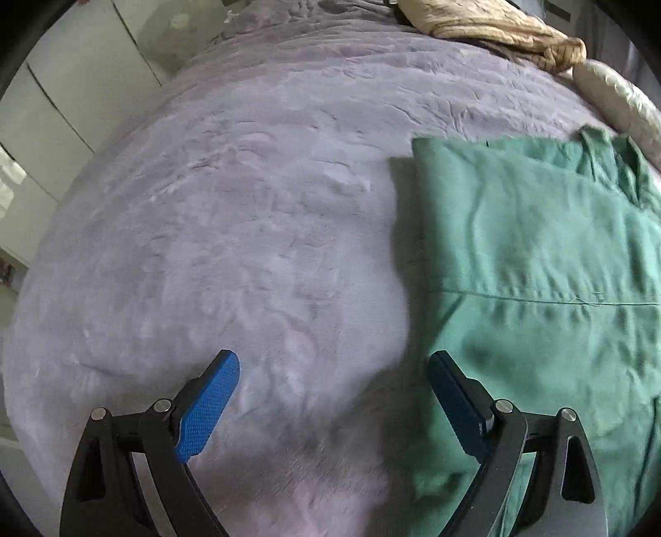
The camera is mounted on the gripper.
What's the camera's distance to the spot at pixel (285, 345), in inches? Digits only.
5.6
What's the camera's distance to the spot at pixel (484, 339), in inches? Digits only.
4.4
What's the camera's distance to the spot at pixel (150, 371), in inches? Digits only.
5.6
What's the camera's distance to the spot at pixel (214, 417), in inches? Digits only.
3.2
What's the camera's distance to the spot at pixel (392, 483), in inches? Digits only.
3.9
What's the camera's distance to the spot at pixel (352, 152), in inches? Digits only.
7.2
